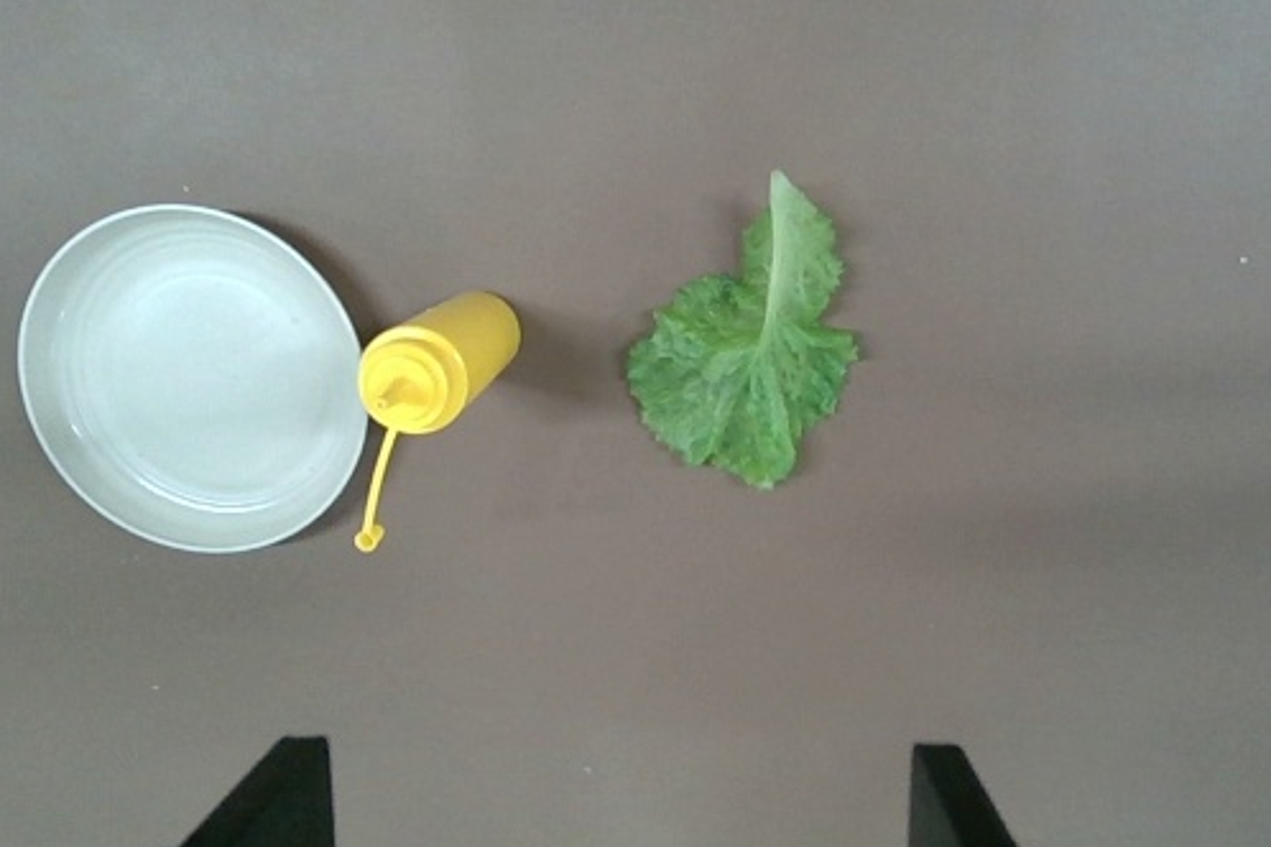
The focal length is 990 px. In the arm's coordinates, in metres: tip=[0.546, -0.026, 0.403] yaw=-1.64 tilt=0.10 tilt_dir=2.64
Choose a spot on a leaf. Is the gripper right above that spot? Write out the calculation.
Leaf: pixel (736, 371)
Where the gripper would land: (698, 371)
Offset right in the image ≈ 0.021 m
Offset up in the image ≈ 0.000 m
Image right, in the arm's axes = (cos(yaw), sin(yaw)) = (cos(-1.64), sin(-1.64)) = (-0.069, -0.998)
Image up, in the arm's axes = (-sin(yaw), cos(yaw)) = (0.998, -0.069)
Move = offset right * image right + offset up * image up = 0.021 * (-0.069, -0.998) + 0.000 * (0.998, -0.069) = (-0.001, -0.021) m
Target = tip + move = (0.546, -0.026) + (-0.001, -0.021) = (0.545, -0.047) m
Length of the move = sqrt((-0.001)^2 + (-0.021)^2) = 0.021 m
Lined up (within 0.02 m)? 0.021 >= 0.02, so no
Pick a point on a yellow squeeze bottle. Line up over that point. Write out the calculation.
Yellow squeeze bottle: pixel (430, 363)
Where the gripper would land: (698, 371)
Offset right in the image ≈ -0.107 m
Offset up in the image ≈ 0.027 m
Image right, in the arm's axes = (cos(yaw), sin(yaw)) = (cos(-1.64), sin(-1.64)) = (-0.069, -0.998)
Image up, in the arm's axes = (-sin(yaw), cos(yaw)) = (0.998, -0.069)
Move = offset right * image right + offset up * image up = -0.107 * (-0.069, -0.998) + 0.027 * (0.998, -0.069) = (0.034, 0.105) m
Target = tip + move = (0.546, -0.026) + (0.034, 0.105) = (0.580, 0.079) m
Length of the move = sqrt(0.034^2 + 0.105^2) = 0.110 m
Lined up before the move (within 0.02 m)? 0.110 >= 0.02, so no
